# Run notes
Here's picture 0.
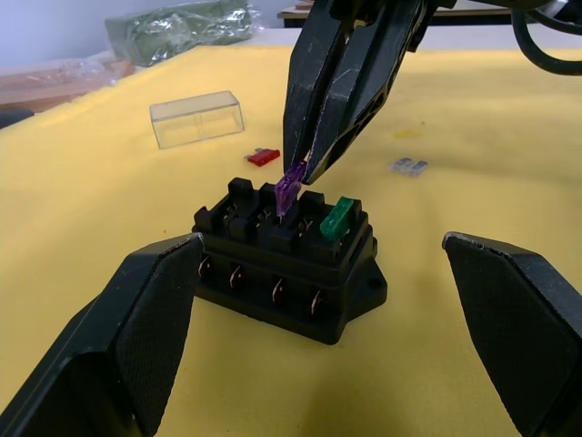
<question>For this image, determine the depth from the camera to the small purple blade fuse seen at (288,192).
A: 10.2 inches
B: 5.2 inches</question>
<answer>B</answer>
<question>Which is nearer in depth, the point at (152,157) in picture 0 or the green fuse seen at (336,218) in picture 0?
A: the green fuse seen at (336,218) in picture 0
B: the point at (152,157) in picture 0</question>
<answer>A</answer>
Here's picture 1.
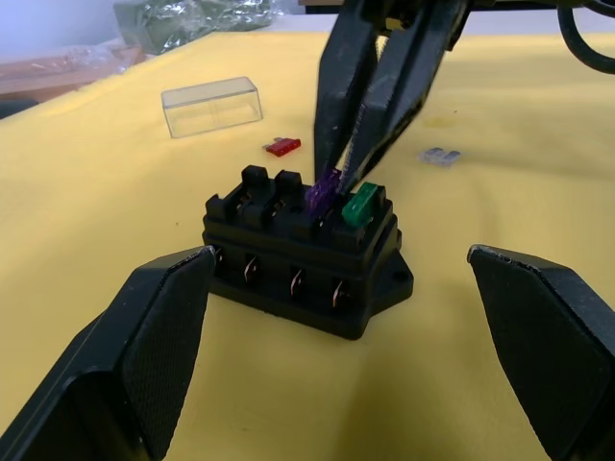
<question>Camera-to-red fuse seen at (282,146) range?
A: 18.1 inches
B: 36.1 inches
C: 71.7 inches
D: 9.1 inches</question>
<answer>D</answer>
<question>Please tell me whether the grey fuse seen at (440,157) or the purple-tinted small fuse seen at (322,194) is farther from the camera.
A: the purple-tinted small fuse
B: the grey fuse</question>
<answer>B</answer>
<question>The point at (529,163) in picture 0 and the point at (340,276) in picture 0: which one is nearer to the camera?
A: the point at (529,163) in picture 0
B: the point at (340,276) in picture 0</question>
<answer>B</answer>
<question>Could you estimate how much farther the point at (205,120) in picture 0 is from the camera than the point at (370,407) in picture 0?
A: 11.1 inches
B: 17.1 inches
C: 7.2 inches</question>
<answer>C</answer>
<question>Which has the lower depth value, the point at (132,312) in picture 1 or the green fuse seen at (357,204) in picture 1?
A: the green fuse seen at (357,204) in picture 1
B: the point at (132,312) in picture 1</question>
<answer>B</answer>
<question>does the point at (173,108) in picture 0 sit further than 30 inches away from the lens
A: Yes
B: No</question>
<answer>B</answer>
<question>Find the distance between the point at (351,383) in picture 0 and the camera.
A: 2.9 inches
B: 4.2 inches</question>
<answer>B</answer>
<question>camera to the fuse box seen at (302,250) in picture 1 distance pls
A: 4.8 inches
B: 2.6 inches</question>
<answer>A</answer>
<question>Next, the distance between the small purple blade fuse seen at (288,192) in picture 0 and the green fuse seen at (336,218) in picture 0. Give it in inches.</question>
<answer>0.8 inches.</answer>
